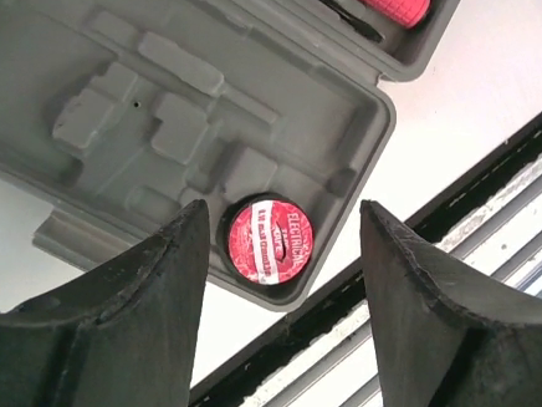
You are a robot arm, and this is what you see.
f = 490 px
Question: Of two statements, 'the grey case located at x=97, y=56 is left of the centre' and 'the grey case located at x=97, y=56 is right of the centre', which is false, the first or the second?
Answer: the second

Question: A puck slides from the grey case located at x=97, y=56 horizontally toward the right border of the image. Will it go over the image's central vertical line?
Answer: yes

